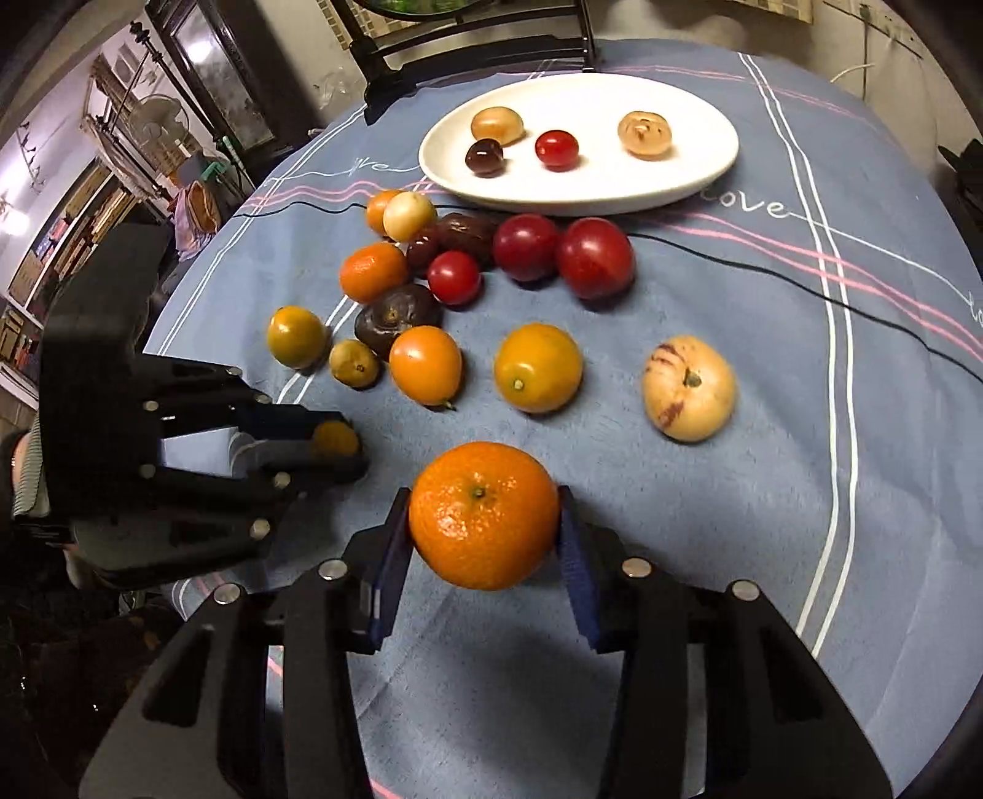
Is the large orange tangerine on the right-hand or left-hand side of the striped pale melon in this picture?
Left.
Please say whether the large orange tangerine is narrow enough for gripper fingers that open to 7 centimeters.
Yep.
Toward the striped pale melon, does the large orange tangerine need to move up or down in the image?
Up.
